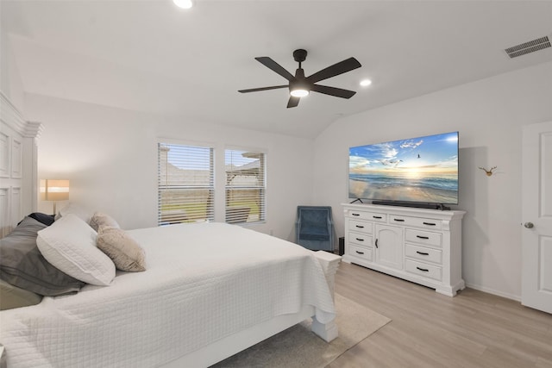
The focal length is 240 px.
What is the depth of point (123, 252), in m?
1.54
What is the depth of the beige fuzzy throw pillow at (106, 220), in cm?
240.0
